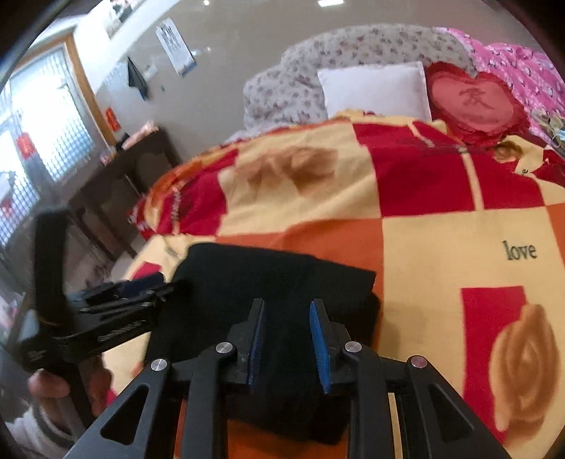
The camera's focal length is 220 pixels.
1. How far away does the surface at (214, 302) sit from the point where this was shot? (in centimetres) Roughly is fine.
18 cm
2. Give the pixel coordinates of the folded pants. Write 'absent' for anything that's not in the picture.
(275, 275)
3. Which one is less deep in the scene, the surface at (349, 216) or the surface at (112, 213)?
the surface at (349, 216)
